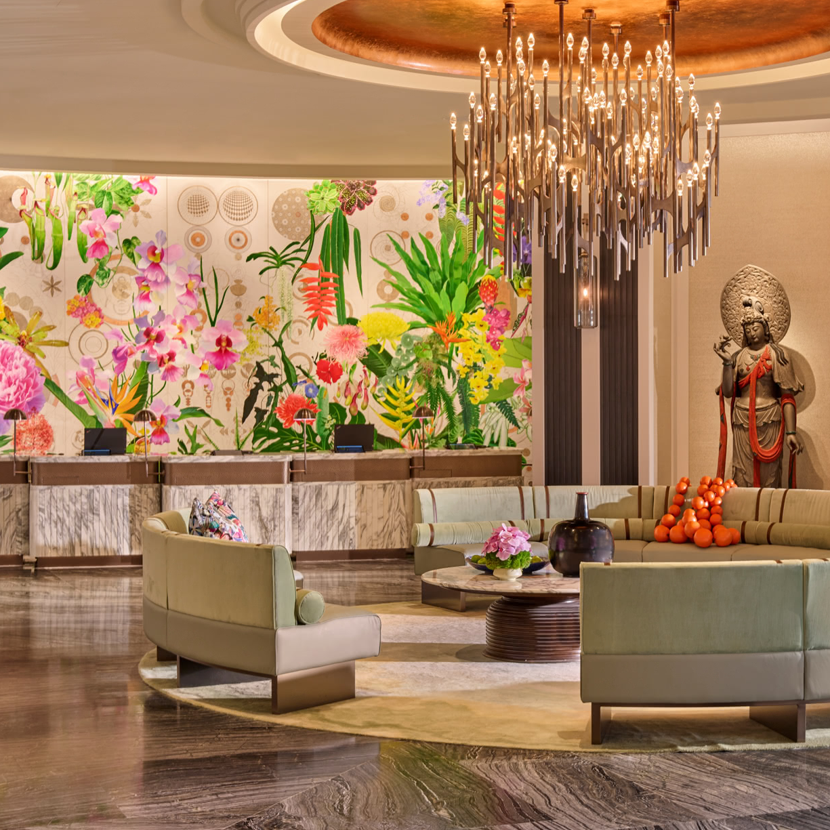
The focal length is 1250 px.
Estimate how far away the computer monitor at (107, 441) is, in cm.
1101.6
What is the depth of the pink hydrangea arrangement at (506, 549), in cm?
739.5
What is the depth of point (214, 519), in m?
7.15
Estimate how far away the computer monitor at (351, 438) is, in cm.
1144.5
